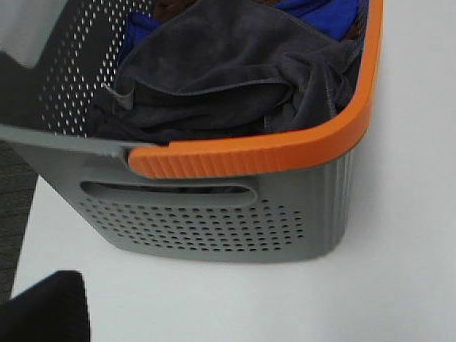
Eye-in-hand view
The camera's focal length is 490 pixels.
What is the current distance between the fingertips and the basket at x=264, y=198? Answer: 8.5 inches
